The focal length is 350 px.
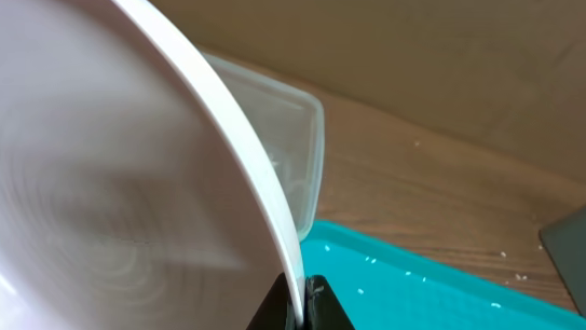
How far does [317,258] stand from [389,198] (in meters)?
0.157

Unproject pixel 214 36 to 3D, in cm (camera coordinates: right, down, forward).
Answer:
(-12.4, -20.4, 55.7)

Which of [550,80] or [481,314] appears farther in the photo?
[550,80]

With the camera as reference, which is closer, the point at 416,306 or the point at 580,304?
the point at 416,306

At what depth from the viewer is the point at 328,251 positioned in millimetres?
367

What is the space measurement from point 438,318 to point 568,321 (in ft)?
0.614

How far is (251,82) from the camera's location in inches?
14.14

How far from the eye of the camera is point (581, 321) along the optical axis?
406 millimetres

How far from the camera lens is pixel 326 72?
583 mm

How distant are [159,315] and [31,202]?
0.229 feet

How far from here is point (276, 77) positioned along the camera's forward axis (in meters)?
0.575

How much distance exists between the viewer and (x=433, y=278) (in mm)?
389

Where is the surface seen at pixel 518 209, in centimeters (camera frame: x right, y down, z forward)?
(36.5, 7.2, 55.3)

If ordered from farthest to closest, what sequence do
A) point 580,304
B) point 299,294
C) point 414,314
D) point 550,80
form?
point 550,80 → point 580,304 → point 414,314 → point 299,294

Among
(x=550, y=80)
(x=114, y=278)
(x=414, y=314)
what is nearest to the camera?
(x=114, y=278)

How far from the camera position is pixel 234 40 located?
55.9 centimetres

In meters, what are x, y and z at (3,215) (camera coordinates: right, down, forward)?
(-0.119, 0.021, 0.146)

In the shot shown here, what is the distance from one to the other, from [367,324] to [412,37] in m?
0.415

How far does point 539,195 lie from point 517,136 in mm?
115

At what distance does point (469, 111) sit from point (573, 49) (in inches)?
6.66

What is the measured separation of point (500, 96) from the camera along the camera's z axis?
1.925 feet

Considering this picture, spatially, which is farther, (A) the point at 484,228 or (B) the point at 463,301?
(A) the point at 484,228

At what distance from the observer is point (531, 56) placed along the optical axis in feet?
1.750
